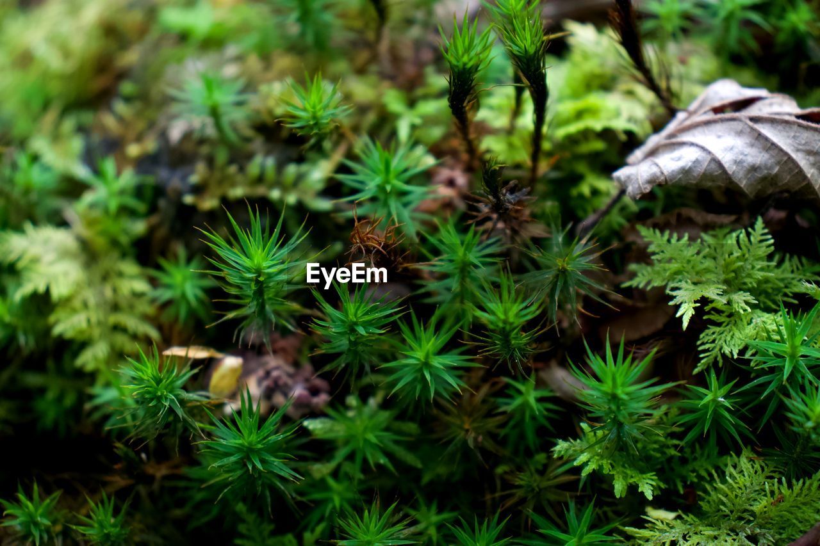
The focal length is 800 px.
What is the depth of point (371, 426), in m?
0.163
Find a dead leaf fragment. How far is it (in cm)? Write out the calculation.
Location: (193, 352)
Edge pixels: (163, 351), (224, 354)
Span in the image = √((224 - 163)² + (354 - 351)²) = 61 px
Real span ≈ 1.3 cm
Distance from the camera = focal length · real span / span in the image = 800 · 1.3 / 61 = 17.0 cm
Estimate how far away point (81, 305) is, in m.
0.187
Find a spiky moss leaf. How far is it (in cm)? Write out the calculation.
Location: (256, 273)
Edge pixels: (249, 206), (269, 337)
Span in the image = √((269 - 249)² + (337 - 206)²) = 133 px
Real span ≈ 2.5 cm
Distance from the camera = focal length · real span / span in the image = 800 · 2.5 / 133 = 15.0 cm
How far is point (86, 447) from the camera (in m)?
0.188
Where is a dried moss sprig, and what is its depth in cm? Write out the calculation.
Location: (465, 73)
Edge pixels: (465, 11), (470, 160)
Span in the image = √((470 - 465)² + (160 - 11)²) = 149 px
Real span ≈ 2.8 cm
Distance from the camera = focal length · real span / span in the image = 800 · 2.8 / 149 = 15.0 cm
